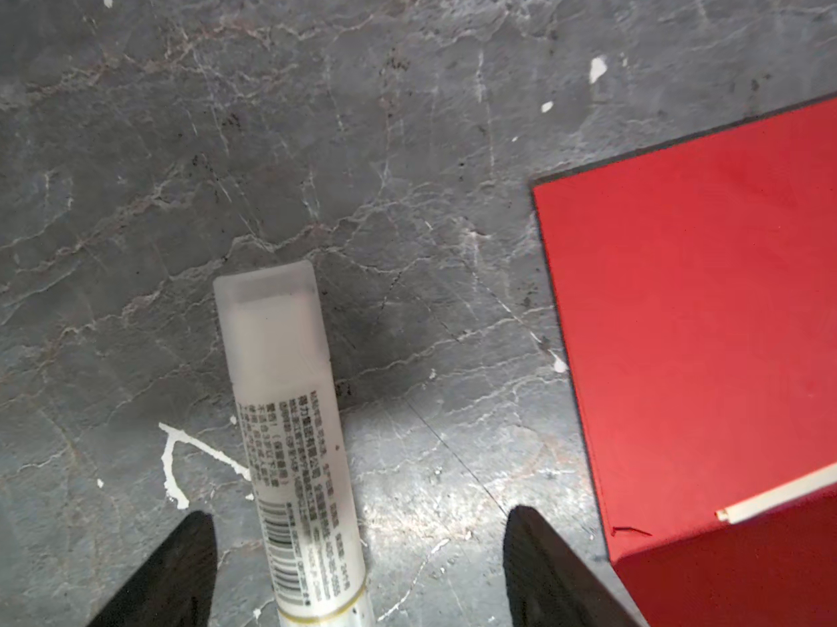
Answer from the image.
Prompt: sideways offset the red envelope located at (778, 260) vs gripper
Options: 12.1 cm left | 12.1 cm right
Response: 12.1 cm right

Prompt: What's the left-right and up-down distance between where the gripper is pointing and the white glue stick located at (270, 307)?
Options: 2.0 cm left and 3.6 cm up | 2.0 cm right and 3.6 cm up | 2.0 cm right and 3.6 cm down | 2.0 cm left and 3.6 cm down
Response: 2.0 cm left and 3.6 cm up

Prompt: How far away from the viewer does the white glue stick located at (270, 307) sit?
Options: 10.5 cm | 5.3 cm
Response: 10.5 cm

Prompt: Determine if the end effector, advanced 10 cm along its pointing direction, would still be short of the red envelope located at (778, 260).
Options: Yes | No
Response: No

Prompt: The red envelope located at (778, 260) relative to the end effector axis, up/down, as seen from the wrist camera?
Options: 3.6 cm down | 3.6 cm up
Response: 3.6 cm up

